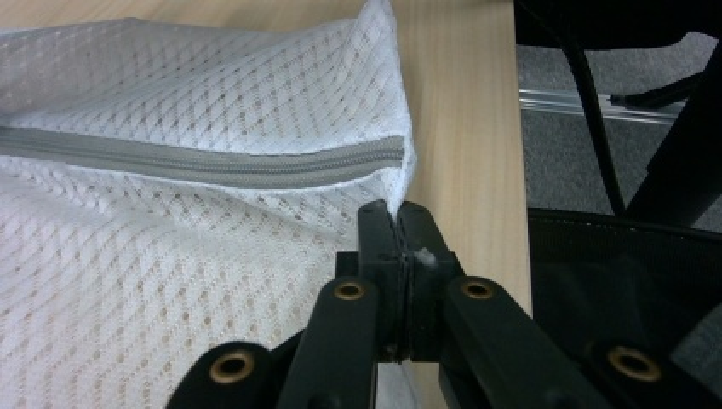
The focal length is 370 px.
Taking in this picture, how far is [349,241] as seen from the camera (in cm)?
12.1

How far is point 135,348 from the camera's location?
9.7 centimetres

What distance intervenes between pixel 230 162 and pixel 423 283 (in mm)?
103

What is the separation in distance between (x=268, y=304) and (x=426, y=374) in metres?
0.05

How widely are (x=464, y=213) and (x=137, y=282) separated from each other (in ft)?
0.37

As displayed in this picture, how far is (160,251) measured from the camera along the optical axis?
0.12 meters

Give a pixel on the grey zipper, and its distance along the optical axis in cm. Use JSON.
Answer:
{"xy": [213, 162], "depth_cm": 14.9}

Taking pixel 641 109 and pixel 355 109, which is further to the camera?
pixel 641 109

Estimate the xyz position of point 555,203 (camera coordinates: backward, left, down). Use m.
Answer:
(-0.977, -0.516, -0.003)

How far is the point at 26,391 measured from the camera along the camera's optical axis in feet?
0.37

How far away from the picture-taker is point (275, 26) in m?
0.21

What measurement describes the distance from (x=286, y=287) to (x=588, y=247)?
23.3 cm

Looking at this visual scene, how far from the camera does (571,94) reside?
1213mm

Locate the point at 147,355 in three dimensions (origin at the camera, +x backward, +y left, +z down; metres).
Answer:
(-0.096, 0.056, 0.039)

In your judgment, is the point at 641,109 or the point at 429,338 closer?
the point at 429,338

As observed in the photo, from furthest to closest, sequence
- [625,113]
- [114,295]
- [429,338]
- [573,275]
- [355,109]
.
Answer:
[625,113] > [573,275] > [355,109] > [114,295] > [429,338]

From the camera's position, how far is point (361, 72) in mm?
173

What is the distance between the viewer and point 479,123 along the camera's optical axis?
16.4cm
